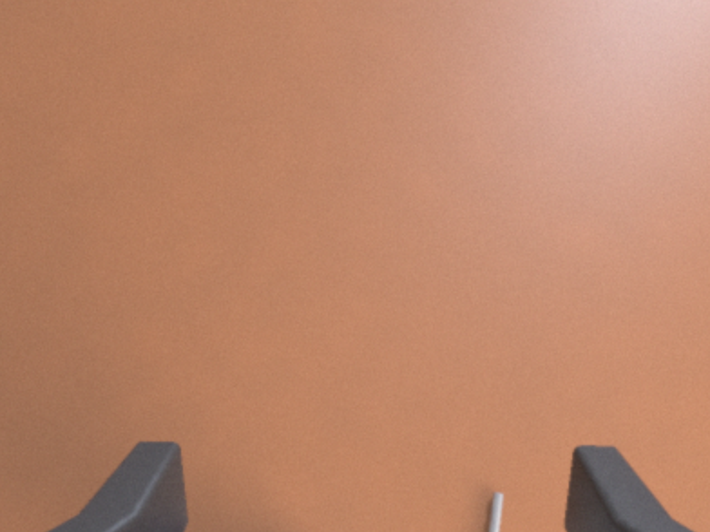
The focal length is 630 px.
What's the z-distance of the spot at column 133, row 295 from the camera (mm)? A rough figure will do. 296 millimeters.
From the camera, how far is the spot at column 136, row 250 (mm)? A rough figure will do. 307 millimeters.
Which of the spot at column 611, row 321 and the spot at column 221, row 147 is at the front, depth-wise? The spot at column 611, row 321.
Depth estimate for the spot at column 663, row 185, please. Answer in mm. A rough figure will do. 315 millimeters.
